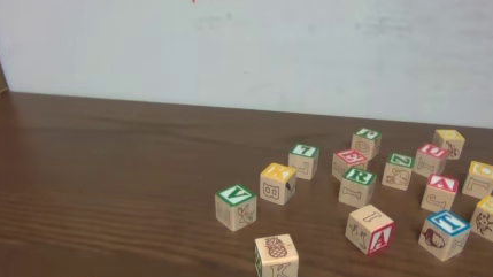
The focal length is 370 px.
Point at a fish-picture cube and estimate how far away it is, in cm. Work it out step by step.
Position in the image: (277, 187)
Edge pixels: (278, 163), (278, 204)
Size in pixels = 204 - 163 = 41 px
Physical size: about 4.4 cm
Distance from the camera = focal length * physical size / size in pixels = 370 * 4.4 / 41 = 39.7 cm
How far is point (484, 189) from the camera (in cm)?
41.8
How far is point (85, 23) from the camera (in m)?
0.584
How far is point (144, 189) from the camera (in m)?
0.419
